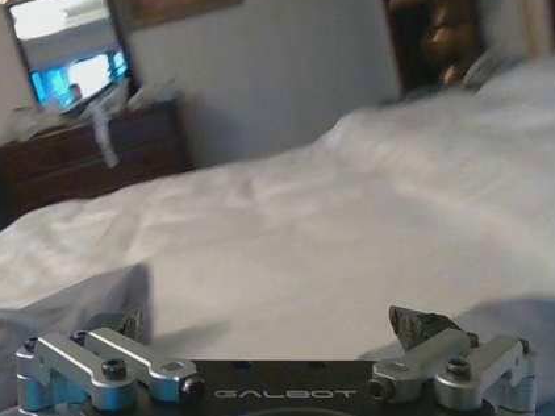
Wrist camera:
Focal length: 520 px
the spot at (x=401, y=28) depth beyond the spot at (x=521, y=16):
1.33 metres
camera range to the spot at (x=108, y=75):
3.43 metres
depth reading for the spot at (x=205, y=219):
1.08 metres
